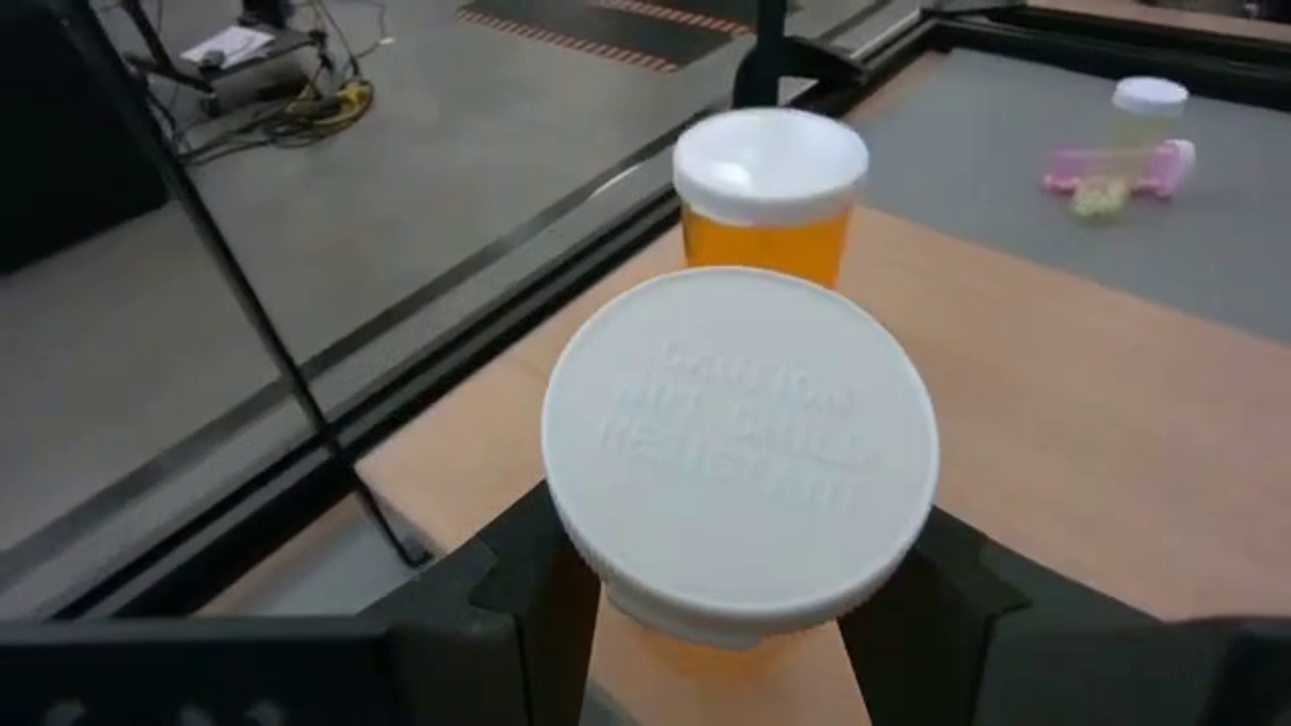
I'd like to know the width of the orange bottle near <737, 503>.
Approximately 4.5 centimeters.
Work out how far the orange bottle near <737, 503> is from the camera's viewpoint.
Approximately 7.0 centimeters.
